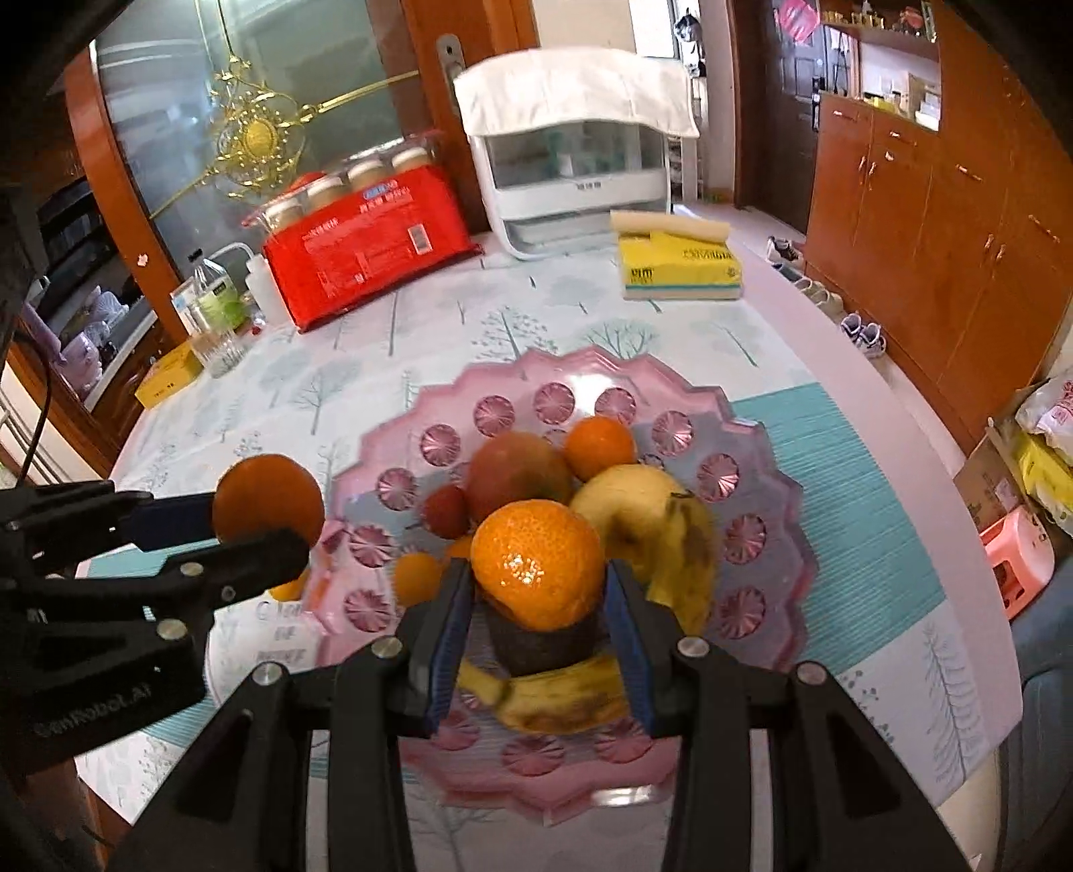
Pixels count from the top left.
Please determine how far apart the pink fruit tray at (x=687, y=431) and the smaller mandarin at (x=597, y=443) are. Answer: 0.061 m.
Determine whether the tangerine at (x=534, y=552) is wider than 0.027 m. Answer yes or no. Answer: Yes.
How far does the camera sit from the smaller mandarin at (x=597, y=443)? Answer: 0.241 m.
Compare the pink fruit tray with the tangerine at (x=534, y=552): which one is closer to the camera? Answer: The tangerine.
